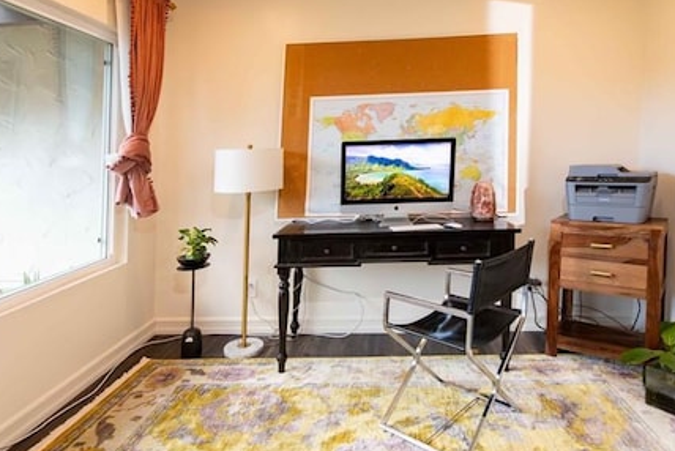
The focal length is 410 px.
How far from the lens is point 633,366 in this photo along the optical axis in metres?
2.27

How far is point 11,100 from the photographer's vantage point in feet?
6.93

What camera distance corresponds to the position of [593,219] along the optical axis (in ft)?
7.48

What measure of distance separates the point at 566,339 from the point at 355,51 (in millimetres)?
2322

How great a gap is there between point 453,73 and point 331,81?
33.3 inches

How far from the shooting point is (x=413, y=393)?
7.13 feet

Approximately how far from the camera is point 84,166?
259 centimetres

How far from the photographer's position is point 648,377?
6.33ft

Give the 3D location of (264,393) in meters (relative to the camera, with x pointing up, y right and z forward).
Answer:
(-0.87, -0.36, 2.28)

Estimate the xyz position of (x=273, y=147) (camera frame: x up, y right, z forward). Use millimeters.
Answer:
(566, -435, 2926)

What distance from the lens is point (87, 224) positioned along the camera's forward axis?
8.70ft

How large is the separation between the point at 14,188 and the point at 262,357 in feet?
5.24

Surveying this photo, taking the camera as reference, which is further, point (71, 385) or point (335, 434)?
point (71, 385)

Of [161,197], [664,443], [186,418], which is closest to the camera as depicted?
[664,443]

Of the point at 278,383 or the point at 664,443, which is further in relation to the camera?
the point at 278,383

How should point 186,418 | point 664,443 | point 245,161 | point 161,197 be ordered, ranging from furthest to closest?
point 161,197
point 245,161
point 186,418
point 664,443

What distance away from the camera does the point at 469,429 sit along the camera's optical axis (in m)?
1.86

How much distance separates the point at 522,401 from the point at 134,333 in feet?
7.98

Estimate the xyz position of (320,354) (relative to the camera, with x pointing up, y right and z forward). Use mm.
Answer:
(-800, -84, 2693)

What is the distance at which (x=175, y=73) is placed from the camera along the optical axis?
2970mm

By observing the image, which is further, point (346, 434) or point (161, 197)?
point (161, 197)

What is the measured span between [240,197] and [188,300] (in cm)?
84

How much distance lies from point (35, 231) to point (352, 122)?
1.89 metres
